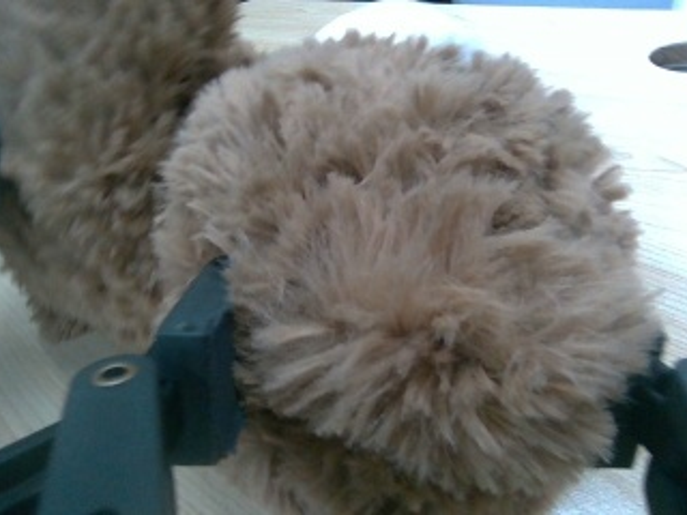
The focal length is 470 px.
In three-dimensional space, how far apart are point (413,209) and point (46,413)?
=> Approximately 7.4 inches
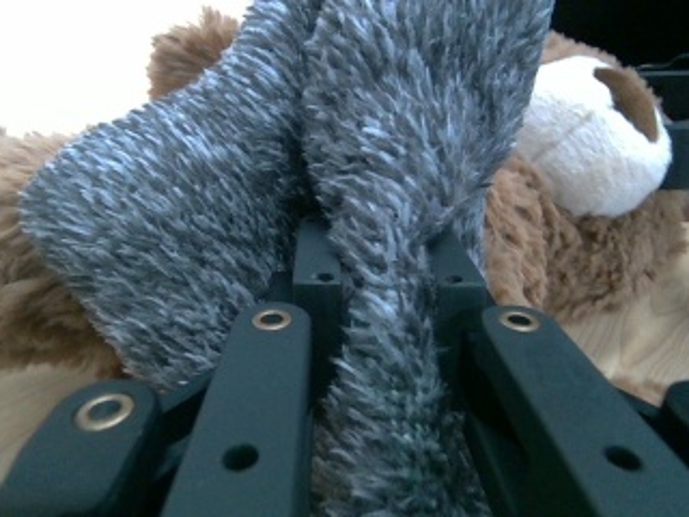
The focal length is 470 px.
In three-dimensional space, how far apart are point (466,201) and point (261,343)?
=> Approximately 2.2 inches
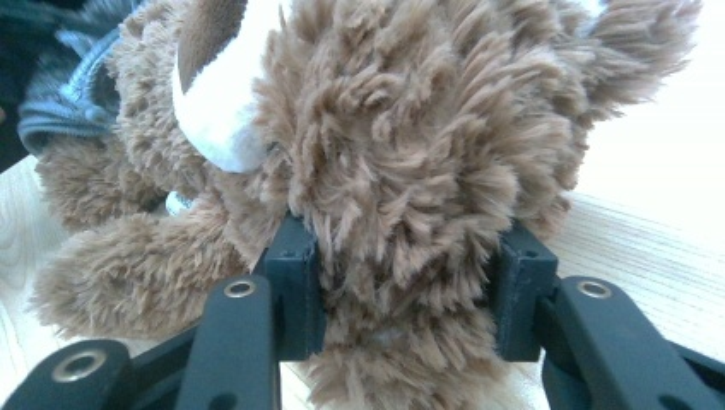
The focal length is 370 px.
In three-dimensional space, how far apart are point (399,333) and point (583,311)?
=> Approximately 1.4 inches
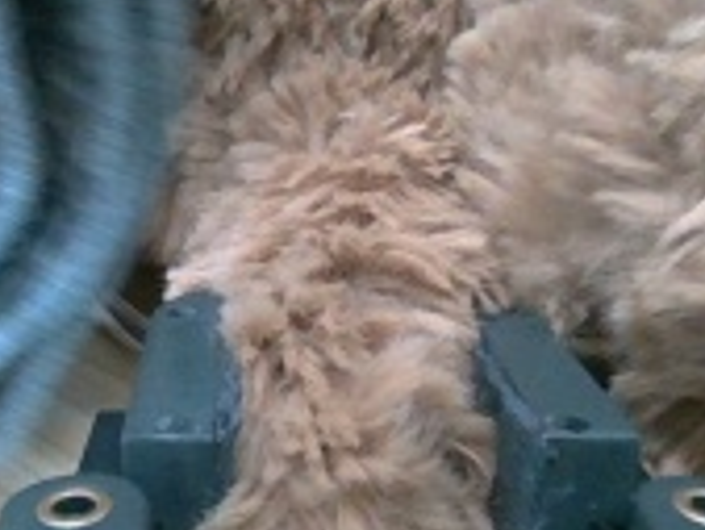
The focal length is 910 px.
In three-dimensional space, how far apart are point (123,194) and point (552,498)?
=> Approximately 3.6 inches
